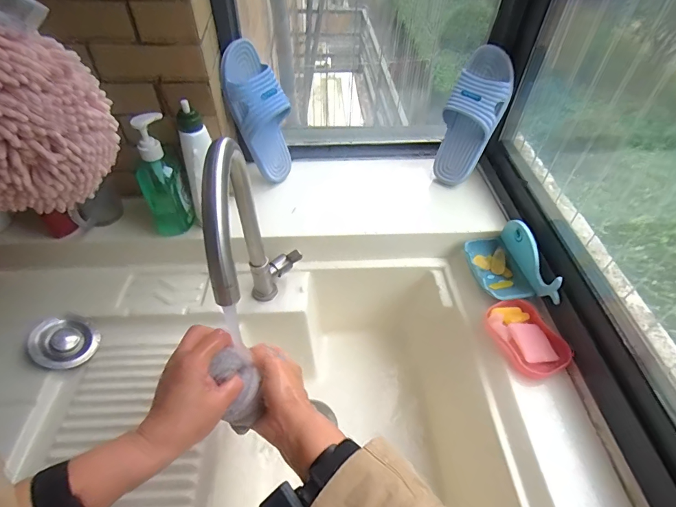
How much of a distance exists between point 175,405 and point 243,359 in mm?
81

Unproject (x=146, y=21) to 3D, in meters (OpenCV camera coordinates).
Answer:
(-0.241, -0.292, 0.488)

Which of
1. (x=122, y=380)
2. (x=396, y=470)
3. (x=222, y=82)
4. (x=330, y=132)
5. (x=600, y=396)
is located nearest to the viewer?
(x=396, y=470)

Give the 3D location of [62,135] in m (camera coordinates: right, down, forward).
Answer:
(-0.245, -0.105, 0.344)

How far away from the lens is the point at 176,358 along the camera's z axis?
37.4 centimetres

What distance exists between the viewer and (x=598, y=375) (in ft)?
1.66

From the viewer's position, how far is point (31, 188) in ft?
1.16

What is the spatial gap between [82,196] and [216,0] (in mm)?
379

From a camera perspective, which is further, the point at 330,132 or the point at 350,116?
the point at 350,116

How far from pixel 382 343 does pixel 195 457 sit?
0.41 metres

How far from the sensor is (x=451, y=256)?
0.68 meters

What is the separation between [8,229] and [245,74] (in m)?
0.46

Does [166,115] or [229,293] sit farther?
[166,115]

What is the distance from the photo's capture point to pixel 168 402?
347mm

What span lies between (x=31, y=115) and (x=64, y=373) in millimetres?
384

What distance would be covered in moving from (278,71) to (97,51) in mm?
591

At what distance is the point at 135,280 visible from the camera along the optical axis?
641 mm

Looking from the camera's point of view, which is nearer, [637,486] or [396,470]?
[396,470]

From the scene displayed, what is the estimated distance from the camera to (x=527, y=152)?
906 mm

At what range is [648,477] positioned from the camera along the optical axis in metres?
0.43

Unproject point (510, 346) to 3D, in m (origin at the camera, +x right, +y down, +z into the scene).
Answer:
(0.240, 0.130, 0.540)

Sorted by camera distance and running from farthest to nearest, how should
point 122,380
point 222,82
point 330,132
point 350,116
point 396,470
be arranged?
point 350,116 → point 330,132 → point 222,82 → point 122,380 → point 396,470

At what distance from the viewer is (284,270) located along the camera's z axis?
62.8 cm
